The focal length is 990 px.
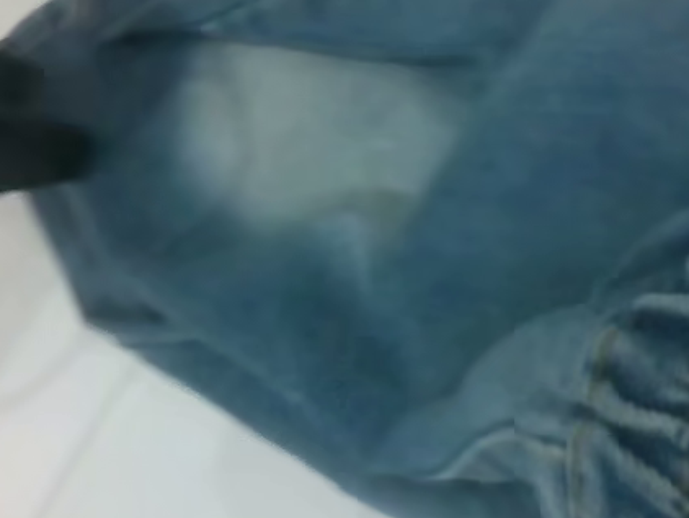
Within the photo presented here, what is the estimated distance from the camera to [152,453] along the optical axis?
39.9 centimetres

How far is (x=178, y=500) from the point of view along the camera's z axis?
386mm

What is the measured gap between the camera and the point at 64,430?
0.432 metres

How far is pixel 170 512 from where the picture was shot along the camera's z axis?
388mm

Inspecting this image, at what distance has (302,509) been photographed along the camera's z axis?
352 millimetres

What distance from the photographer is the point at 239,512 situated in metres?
0.368

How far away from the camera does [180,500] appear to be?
15.21 inches

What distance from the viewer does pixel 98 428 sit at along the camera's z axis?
1.379 feet
